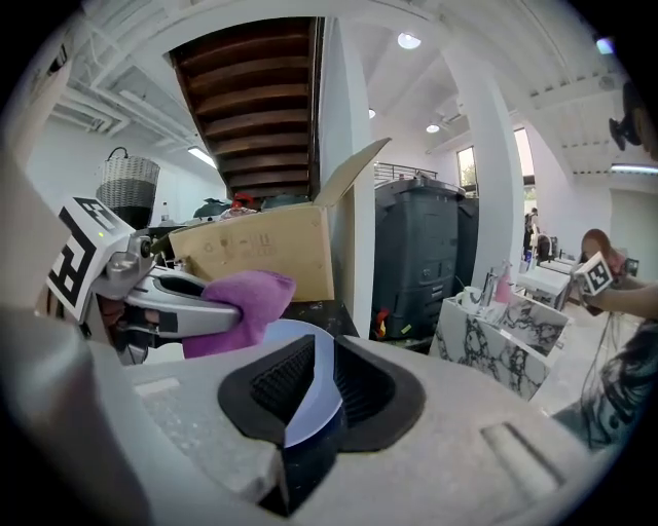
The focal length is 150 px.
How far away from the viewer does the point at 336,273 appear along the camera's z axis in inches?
44.22

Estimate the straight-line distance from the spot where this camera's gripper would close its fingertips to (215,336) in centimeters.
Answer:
10.5

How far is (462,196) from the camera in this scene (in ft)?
2.410

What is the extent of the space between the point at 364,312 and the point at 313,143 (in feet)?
6.170

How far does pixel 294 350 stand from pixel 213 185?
13.222 feet

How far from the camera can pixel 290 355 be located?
7.7 cm

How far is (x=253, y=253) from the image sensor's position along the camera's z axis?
41.3 cm

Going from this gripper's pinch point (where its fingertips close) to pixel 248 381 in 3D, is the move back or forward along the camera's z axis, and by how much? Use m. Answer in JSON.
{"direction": "back", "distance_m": 0.059}

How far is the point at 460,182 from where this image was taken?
129.16 inches

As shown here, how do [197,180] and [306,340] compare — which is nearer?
[306,340]

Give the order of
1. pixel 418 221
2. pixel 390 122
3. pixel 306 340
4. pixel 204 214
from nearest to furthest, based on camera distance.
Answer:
pixel 306 340 < pixel 418 221 < pixel 204 214 < pixel 390 122

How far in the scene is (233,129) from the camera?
4.075 ft

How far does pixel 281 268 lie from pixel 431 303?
34.70 inches

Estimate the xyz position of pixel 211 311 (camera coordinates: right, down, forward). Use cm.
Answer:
(-10.1, 4.5, 11.7)

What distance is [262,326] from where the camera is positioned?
0.155 metres

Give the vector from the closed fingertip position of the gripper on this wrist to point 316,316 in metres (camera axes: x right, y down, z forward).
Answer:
(-0.018, 0.095, 0.294)

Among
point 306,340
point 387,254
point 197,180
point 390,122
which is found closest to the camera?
point 306,340

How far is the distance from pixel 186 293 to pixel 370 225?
65.8 cm

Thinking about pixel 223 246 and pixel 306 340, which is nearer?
pixel 306 340

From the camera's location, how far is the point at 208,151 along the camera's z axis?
1375 mm

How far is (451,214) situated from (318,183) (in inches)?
75.05

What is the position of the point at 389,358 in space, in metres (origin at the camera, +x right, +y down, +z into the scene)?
(0.031, 0.048, 0.067)

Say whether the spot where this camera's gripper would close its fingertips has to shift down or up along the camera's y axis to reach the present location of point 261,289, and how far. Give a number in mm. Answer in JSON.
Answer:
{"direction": "up", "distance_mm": 24}

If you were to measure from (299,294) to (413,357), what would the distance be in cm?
43.2

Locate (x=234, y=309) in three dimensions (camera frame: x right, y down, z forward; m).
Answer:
(-0.091, 0.049, 0.140)

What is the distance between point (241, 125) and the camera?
121.2cm

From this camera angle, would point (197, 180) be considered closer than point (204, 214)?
No
